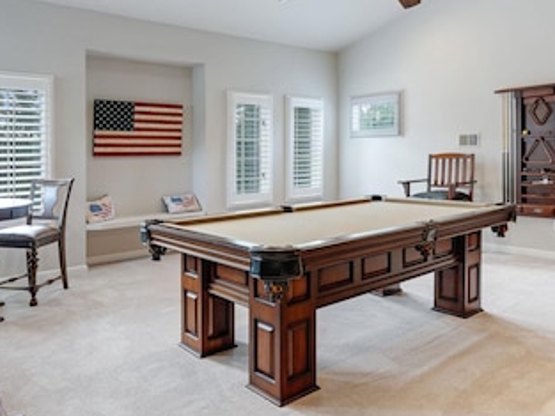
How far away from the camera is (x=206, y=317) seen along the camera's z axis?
3189mm

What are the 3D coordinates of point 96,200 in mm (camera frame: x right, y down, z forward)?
(-2040, -94, 5665)

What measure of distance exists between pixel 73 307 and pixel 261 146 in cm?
355

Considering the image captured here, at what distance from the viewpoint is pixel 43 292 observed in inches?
180

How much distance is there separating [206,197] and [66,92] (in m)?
2.11

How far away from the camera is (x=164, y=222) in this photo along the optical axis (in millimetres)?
3196

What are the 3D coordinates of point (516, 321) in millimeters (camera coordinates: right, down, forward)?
(1730, 807, 3819)

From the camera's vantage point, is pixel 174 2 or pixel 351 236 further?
pixel 174 2

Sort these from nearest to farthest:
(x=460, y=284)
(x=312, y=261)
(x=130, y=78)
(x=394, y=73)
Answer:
(x=312, y=261) → (x=460, y=284) → (x=130, y=78) → (x=394, y=73)

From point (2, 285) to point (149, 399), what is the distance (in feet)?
8.44

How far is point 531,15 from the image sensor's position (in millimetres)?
5752

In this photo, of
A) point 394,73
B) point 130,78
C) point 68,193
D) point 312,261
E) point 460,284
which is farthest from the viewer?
point 394,73

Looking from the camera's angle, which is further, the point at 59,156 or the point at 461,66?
the point at 461,66

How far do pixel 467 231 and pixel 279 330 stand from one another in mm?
1602

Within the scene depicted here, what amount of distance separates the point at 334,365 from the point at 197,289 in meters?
0.94

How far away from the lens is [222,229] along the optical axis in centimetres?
313

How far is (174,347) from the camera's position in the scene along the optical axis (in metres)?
3.33

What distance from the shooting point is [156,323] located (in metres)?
3.79

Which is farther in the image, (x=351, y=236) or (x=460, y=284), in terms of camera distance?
(x=460, y=284)

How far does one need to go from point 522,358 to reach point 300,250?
1710 mm

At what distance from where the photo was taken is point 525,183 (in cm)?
595

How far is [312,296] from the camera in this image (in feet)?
9.15

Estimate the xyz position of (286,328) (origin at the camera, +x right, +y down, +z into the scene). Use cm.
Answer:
(4, 60, 264)
